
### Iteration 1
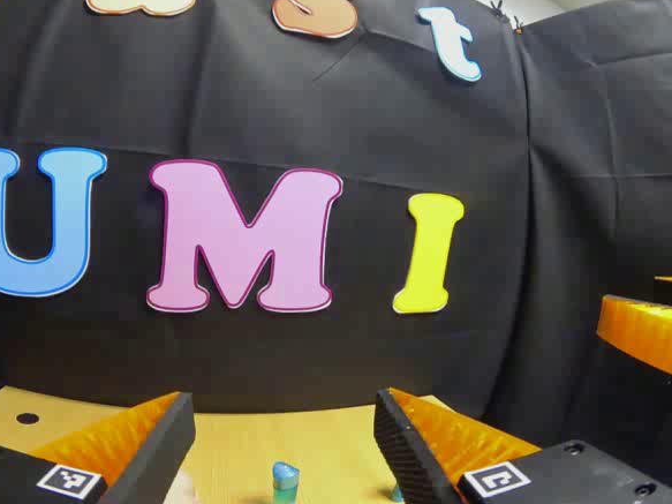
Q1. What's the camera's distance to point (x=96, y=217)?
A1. 22.4 in


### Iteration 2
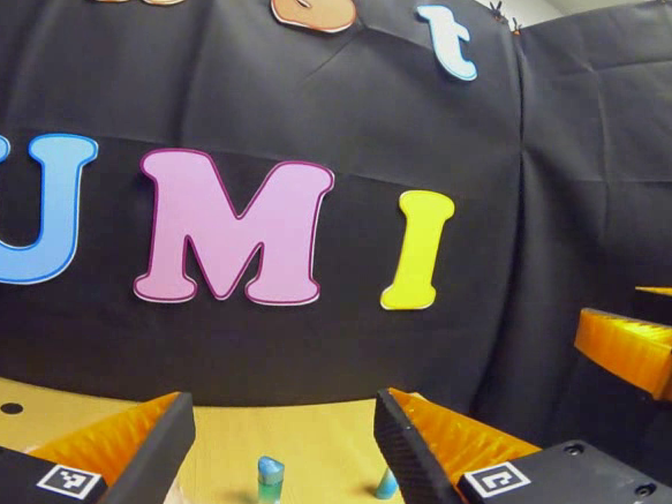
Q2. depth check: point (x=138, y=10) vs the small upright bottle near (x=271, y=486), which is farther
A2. point (x=138, y=10)


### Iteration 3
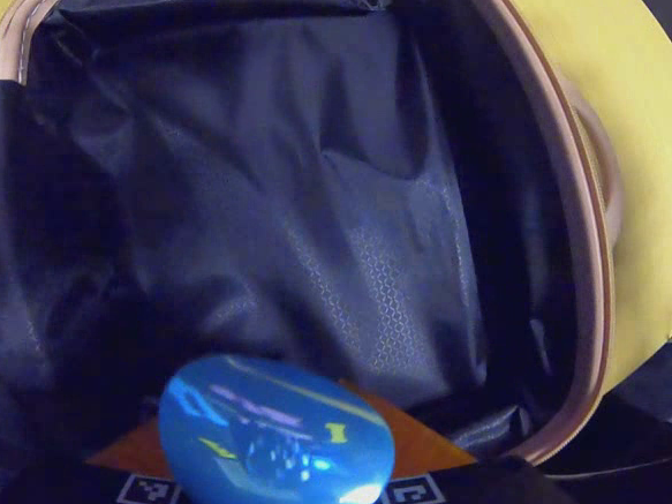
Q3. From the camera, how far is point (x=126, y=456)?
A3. 2.8 in

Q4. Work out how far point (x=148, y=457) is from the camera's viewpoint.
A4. 2.9 in

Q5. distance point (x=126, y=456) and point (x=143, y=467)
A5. 0.3 in

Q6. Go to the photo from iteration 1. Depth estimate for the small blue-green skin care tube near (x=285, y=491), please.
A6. 15.5 in

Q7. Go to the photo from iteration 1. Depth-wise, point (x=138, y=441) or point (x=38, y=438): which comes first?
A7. point (x=138, y=441)

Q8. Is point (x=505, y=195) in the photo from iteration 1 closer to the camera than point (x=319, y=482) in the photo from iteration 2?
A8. no

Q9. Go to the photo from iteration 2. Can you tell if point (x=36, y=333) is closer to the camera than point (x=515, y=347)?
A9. yes

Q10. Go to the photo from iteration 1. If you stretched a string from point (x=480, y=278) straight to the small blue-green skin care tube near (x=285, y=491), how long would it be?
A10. 28.2 in

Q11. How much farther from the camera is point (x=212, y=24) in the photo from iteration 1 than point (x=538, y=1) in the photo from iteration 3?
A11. 14.5 in

